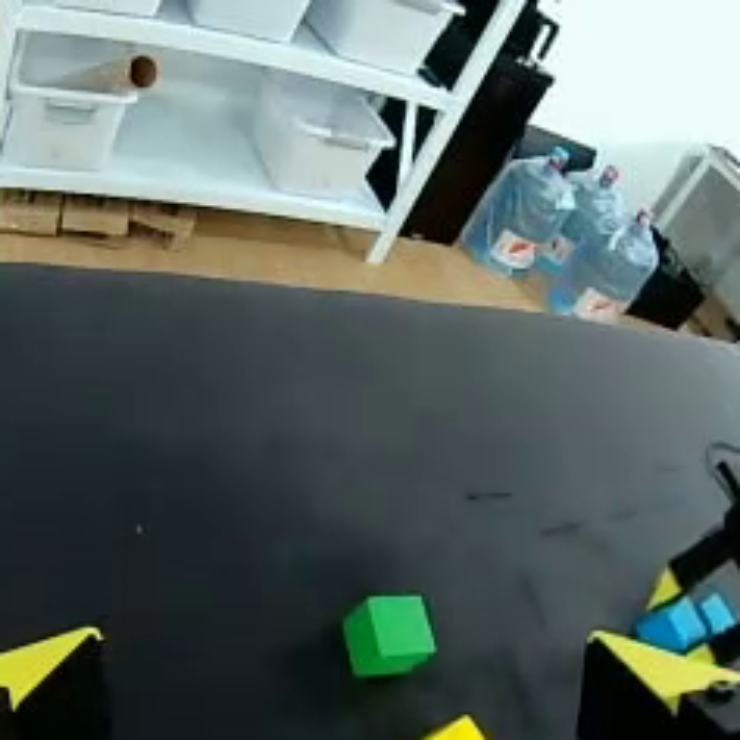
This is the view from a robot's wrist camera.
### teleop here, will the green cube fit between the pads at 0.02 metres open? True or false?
false

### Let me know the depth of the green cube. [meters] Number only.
0.286

